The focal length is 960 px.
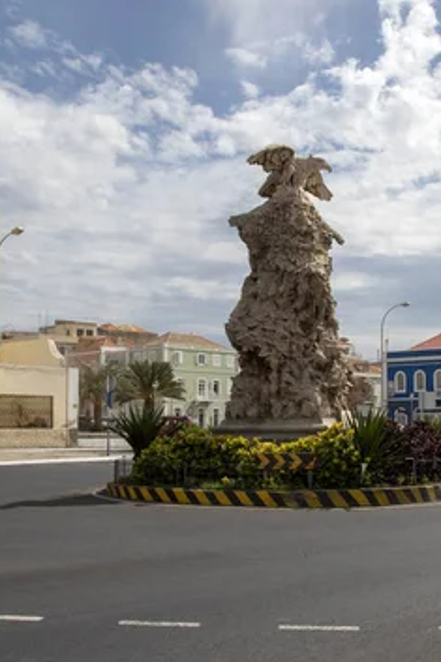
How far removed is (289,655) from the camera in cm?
635

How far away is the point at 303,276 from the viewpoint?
20.7 meters

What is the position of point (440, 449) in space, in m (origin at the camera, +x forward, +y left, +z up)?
(17.90, -4.12, -2.22)

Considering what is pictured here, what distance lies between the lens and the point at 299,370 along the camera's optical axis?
20.7 meters

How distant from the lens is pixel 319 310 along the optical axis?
68.9 feet

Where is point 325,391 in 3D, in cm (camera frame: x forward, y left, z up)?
(2089, -229, -131)

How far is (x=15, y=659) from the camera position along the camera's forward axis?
6.34m

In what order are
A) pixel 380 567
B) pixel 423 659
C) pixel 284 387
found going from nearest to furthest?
pixel 423 659
pixel 380 567
pixel 284 387

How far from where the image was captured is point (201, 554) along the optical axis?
36.9 feet

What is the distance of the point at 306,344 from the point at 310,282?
52.9 inches

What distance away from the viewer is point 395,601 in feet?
26.6

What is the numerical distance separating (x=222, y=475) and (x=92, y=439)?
1511 inches

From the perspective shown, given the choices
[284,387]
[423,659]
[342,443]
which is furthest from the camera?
[284,387]

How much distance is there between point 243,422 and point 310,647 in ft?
47.3

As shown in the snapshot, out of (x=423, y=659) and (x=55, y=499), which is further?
(x=55, y=499)

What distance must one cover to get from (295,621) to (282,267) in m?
14.1

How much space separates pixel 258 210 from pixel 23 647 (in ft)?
52.1

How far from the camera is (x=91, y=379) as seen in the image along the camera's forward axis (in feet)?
249

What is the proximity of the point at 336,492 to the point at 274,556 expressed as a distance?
552cm

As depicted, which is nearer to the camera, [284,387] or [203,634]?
[203,634]

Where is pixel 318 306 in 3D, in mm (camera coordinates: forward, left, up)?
(20967, -2139, 533)

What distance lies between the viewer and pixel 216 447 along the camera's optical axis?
18124 millimetres

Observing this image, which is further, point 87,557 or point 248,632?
point 87,557
